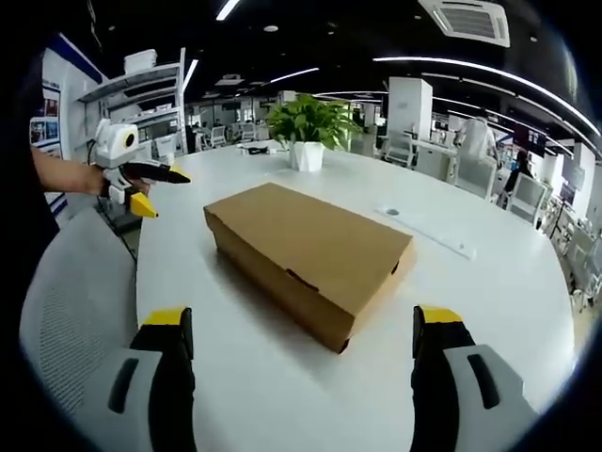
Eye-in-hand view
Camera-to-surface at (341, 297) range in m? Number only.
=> 0.16
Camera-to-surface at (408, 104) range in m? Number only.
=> 4.08
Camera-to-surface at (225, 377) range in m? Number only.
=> 0.16
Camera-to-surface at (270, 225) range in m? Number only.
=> 0.26
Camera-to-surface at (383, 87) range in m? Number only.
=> 4.64
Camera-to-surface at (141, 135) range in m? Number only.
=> 3.57
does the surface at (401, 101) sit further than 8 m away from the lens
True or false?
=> False.
